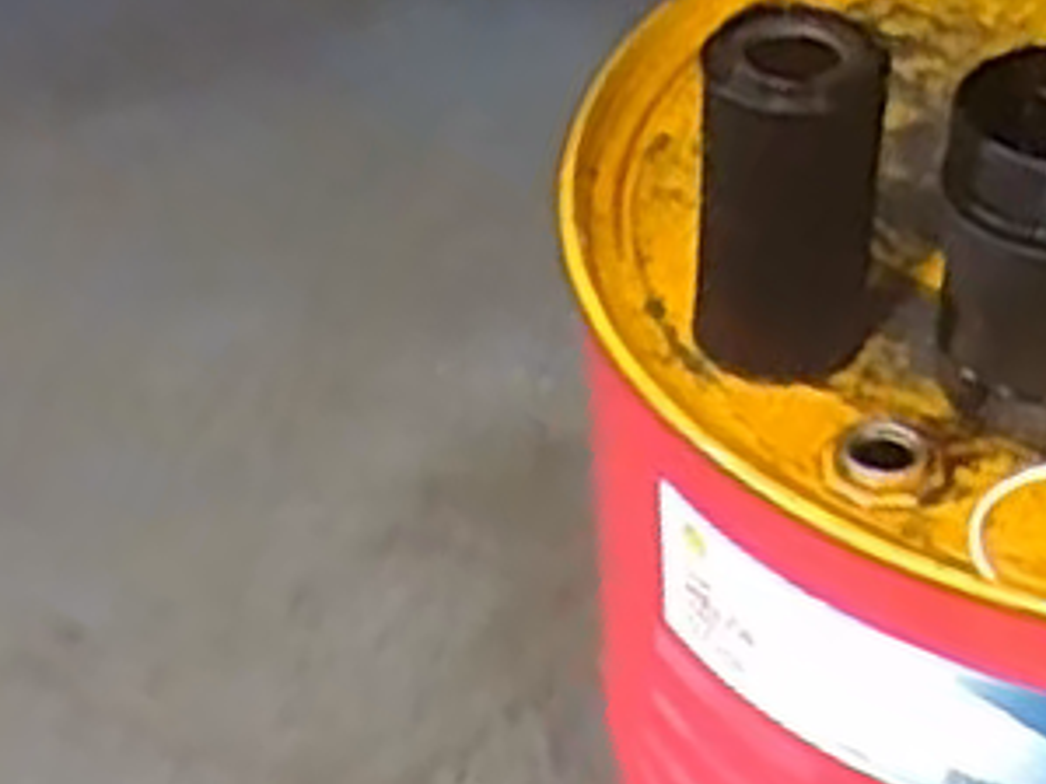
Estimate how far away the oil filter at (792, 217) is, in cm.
82.4
